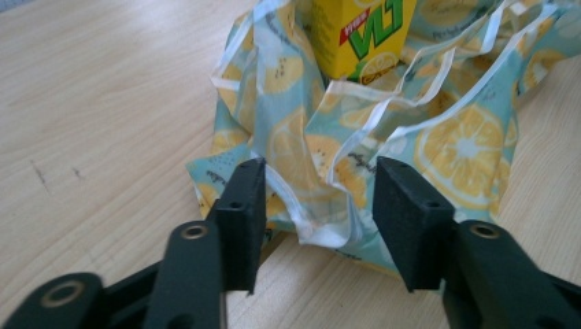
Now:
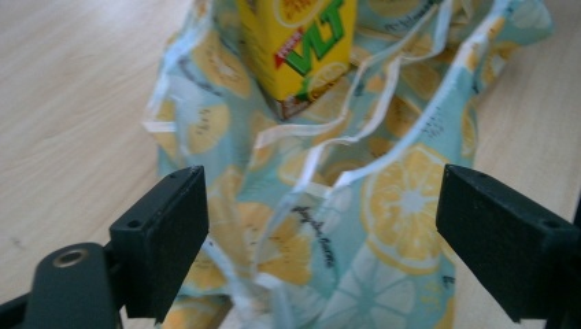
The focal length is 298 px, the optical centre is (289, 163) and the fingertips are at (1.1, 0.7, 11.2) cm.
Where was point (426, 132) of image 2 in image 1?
[480, 96]
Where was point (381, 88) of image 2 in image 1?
[435, 72]
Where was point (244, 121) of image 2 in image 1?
[308, 81]
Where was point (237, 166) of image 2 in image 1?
[305, 110]
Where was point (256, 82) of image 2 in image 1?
[316, 59]
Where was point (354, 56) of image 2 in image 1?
[403, 53]
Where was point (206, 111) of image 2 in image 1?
[283, 59]
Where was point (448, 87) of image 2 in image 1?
[500, 63]
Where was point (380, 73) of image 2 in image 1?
[433, 61]
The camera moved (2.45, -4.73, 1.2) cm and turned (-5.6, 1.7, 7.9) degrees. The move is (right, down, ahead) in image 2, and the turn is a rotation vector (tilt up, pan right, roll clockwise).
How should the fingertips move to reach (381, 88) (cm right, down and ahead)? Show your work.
Same point in image 1: (435, 72)
Lens distortion: small
Without the rotation = (435, 72) rotated by (5.6, -1.7, -7.9) degrees = (413, 21)
Parallax in y = 21 - 88 = -67 px
Pixels from centre = 21 - 163 = -142 px
Depth = (focal length * move down - pixels from centre * move ahead) / parallax = (298 * (-4.73) - (-142) * 1.2) / (-67) = (-1409.54 - (-170.4)) / (-67) = -1239.14 / (-67) = 18.5 cm
Right of the camera = (x - centre x) * depth / focal length = (381 - 289) * 18.5 / 298 = 5.7 cm
Down from the camera = (y - centre y) * depth / focal length = (88 - 163) * 18.5 / 298 = -4.7 cm
From the fingertips = (right, down, depth) - fingertips = (5.7, -4.7, 18.5) - (1.1, 0.7, 11.2) = (4.6, -5.4, 7.3) cm
Between the fingers? no
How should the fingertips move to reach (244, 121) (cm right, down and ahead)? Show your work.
Same point in image 1: (308, 81)
Lens distortion: small
Without the rotation = (308, 81) rotated by (5.6, -1.7, -7.9) degrees = (286, 48)
Parallax in y = 48 - 121 = -73 px
Pixels from centre = 48 - 163 = -115 px
Depth = (focal length * move down - pixels from centre * move ahead) / parallax = (298 * (-4.73) - (-115) * 1.2) / (-73) = (-1409.54 - (-138)) / (-73) = -1271.54 / (-73) = 17.4 cm
Right of the camera = (x - centre x) * depth / focal length = (244 - 289) * 17.4 / 298 = -2.6 cm
Down from the camera = (y - centre y) * depth / focal length = (121 - 163) * 17.4 / 298 = -2.5 cm
From the fingertips = (right, down, depth) - fingertips = (-2.6, -2.5, 17.4) - (1.1, 0.7, 11.2) = (-3.7, -3.2, 6.2) cm
Between the fingers? no
